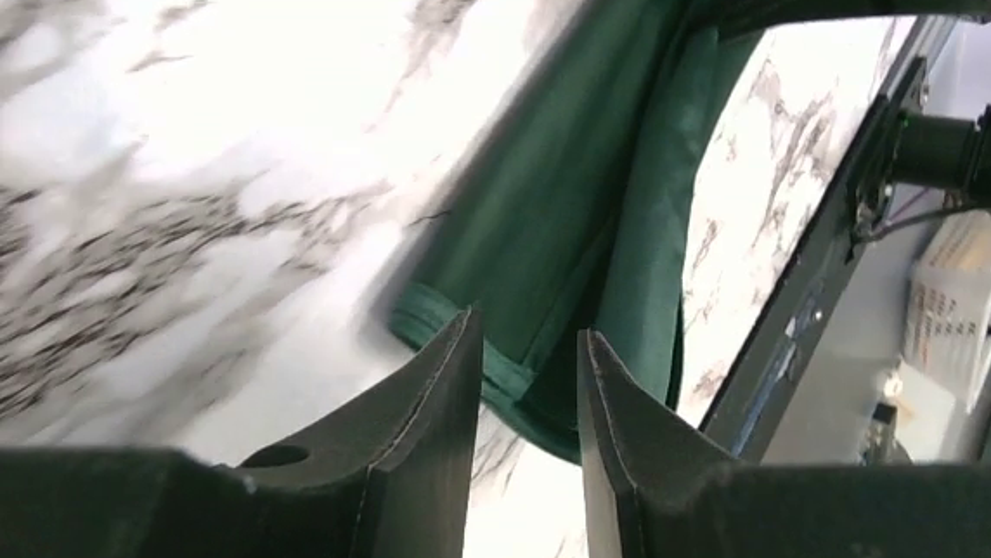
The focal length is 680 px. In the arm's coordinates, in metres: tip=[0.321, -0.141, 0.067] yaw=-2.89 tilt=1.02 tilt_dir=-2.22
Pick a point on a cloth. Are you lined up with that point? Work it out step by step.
Cloth: at (560, 238)
Going straight down, the gripper lands at: (384, 294)
Error right in the image ~ 0.062 m
Error up in the image ~ 0.003 m
Image right, in the arm's axes = (cos(yaw), sin(yaw)) = (cos(-2.89), sin(-2.89)) = (-0.969, -0.249)
Image up, in the arm's axes = (-sin(yaw), cos(yaw)) = (0.249, -0.969)
Move = error right * image right + error up * image up = 0.062 * (-0.969, -0.249) + 0.003 * (0.249, -0.969) = (-0.059, -0.018) m
New position = tip + move = (0.321, -0.141) + (-0.059, -0.018) = (0.262, -0.159) m
Distance to move = sqrt((-0.059)**2 + (-0.018)**2) = 0.062 m
Lined up (within 0.02 m)? 0.062 >= 0.02, so no
